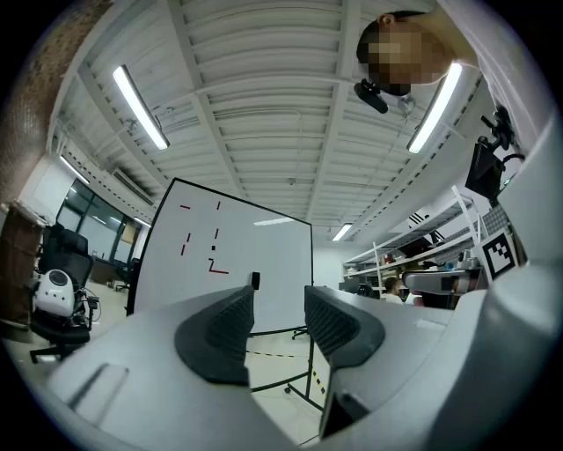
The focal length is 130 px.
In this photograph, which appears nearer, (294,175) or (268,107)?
(268,107)

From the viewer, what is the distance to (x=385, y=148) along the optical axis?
1.593 m

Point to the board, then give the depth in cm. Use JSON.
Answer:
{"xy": [229, 264], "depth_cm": 76.8}

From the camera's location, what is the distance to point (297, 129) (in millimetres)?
1559

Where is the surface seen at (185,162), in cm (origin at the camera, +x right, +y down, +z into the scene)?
(-177.1, -112.4, 201.1)

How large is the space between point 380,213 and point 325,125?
3.113 metres

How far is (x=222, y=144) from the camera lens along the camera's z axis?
1.676m

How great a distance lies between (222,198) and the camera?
2.911ft

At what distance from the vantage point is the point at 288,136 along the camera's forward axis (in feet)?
5.395

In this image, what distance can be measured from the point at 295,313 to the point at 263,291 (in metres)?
0.313

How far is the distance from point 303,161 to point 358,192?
1.498 meters

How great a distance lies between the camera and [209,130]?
1.355 m

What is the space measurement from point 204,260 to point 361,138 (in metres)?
2.306

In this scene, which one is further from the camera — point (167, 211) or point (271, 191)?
point (271, 191)

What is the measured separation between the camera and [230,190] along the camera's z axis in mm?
2764

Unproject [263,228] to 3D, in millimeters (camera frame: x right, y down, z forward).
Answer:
(-134, 39, 988)

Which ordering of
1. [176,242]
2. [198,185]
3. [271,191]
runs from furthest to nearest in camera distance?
1. [271,191]
2. [198,185]
3. [176,242]

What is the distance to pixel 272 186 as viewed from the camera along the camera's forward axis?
2650mm
